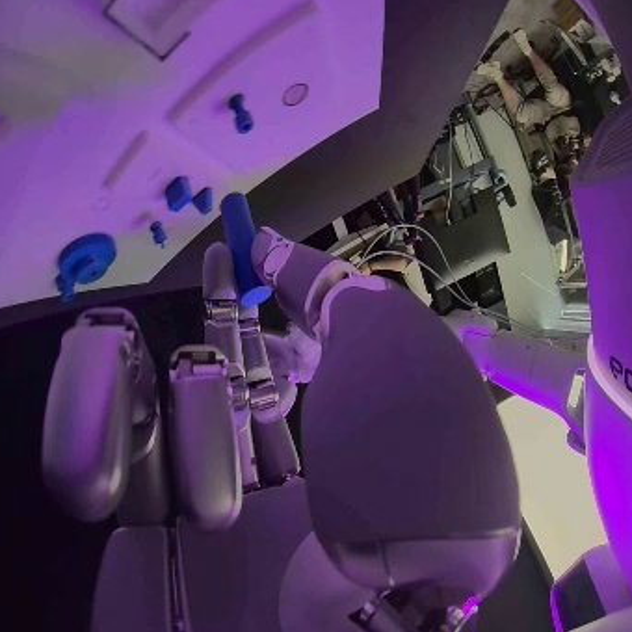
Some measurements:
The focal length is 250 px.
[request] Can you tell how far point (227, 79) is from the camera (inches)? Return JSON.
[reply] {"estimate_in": 5.0}
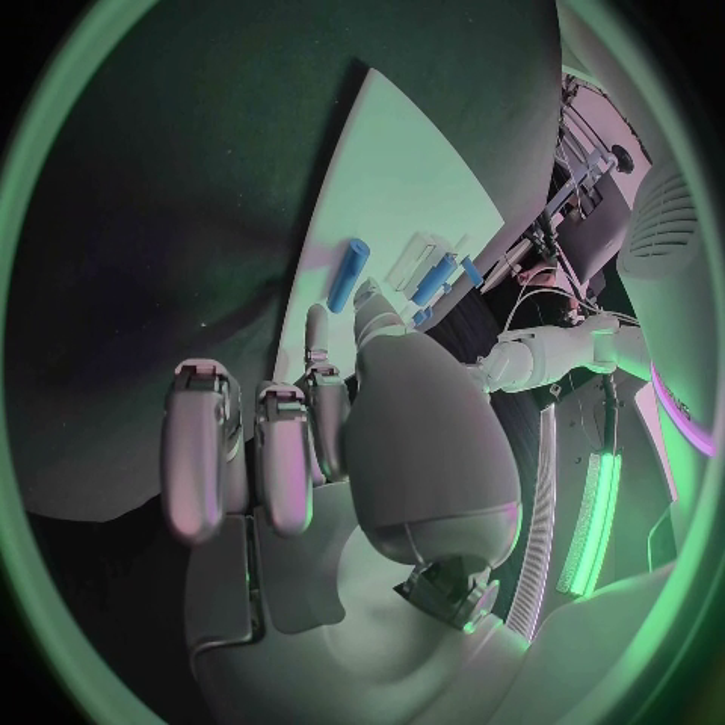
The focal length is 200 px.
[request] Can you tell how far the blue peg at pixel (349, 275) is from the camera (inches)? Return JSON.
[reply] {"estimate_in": 5.0}
